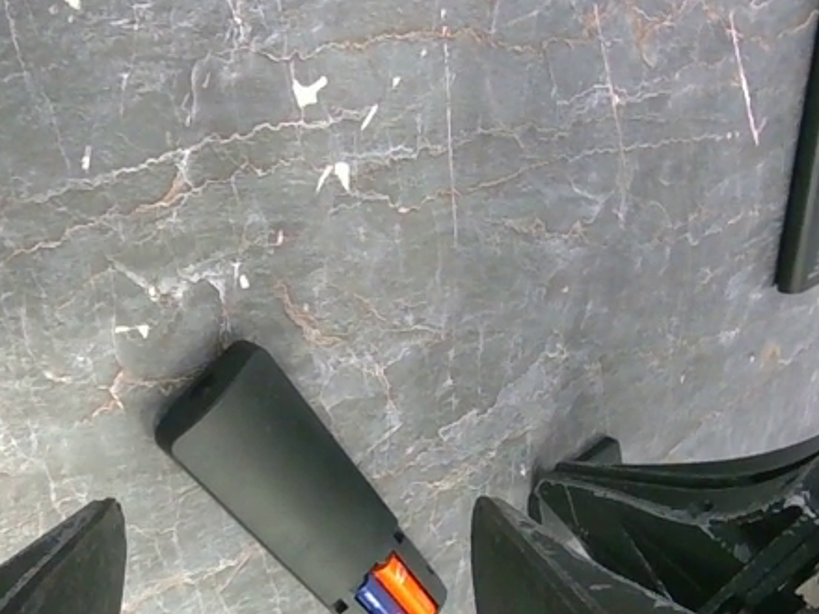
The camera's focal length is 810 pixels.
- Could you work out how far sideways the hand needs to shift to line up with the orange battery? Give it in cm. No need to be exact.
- right 4 cm
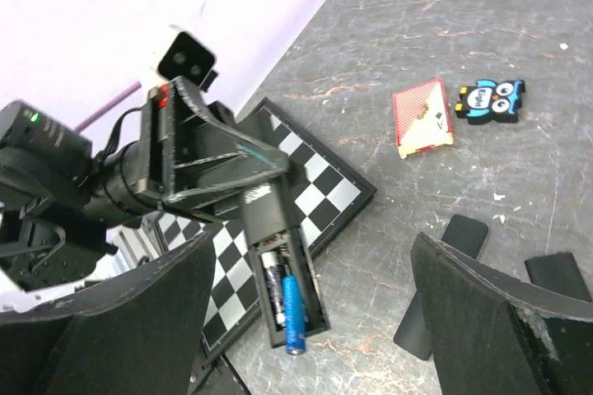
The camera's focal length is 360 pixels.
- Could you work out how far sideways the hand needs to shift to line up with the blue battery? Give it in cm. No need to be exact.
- left 1 cm
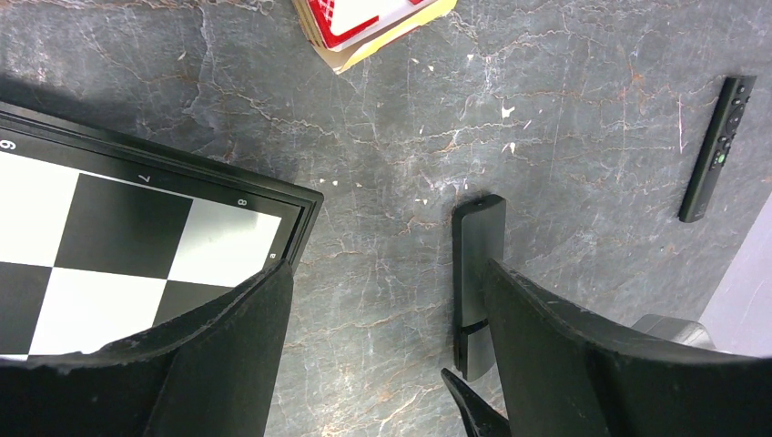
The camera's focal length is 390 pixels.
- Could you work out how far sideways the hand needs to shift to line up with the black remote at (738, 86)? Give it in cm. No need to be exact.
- right 33 cm
